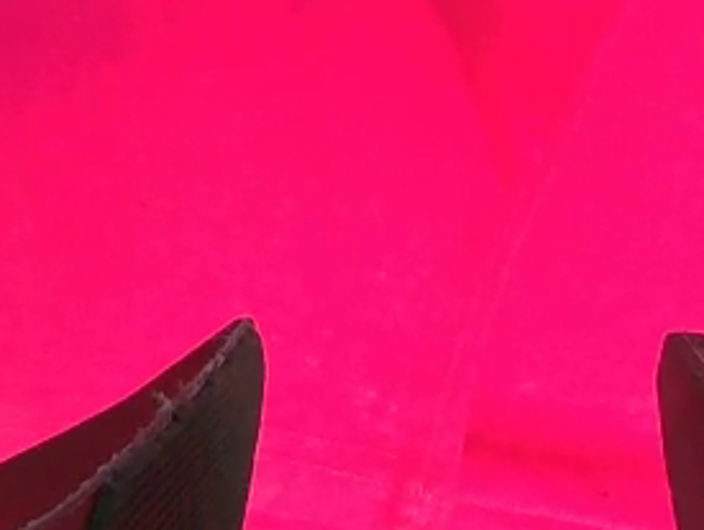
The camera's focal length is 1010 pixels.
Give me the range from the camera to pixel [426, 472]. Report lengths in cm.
It's 25.9 cm away.
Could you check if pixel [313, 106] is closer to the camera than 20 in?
Yes
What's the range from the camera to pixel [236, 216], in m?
It's 0.229 m away.
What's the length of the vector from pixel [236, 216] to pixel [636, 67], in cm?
Around 9.7 cm, point to point.
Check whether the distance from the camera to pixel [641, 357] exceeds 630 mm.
No
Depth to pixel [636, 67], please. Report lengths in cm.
Depth: 22.5 cm.
